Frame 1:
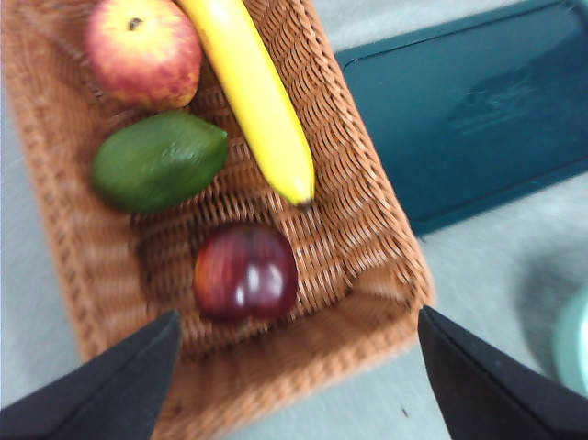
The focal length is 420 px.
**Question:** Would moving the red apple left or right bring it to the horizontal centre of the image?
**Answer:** right

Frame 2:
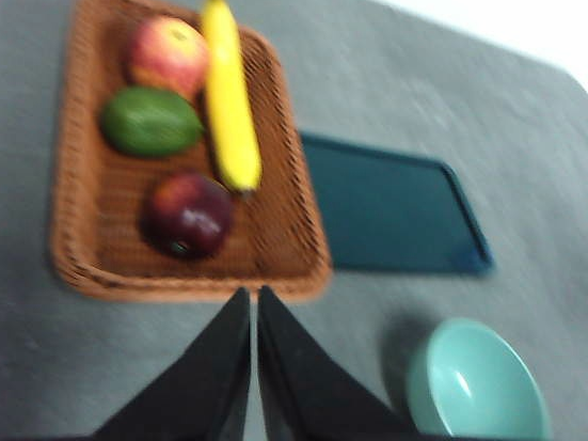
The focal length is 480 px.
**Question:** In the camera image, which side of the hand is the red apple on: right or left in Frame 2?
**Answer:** left

